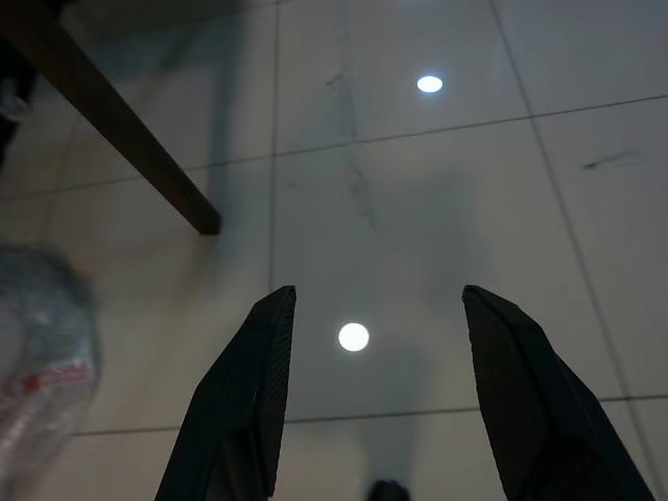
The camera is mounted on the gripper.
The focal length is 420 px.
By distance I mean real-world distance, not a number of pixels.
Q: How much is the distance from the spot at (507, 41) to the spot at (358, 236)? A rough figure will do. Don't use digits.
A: Fifty-seven centimetres.
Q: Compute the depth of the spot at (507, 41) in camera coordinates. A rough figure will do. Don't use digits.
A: Ninety-four centimetres.
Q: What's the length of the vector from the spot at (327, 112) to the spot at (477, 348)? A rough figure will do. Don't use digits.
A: Ninety-two centimetres.
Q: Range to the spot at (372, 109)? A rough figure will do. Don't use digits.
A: Ninety-four centimetres.
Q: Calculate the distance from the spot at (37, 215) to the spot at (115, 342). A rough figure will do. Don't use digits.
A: Forty-two centimetres.
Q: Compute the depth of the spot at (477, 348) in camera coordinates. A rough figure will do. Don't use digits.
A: Eleven centimetres.
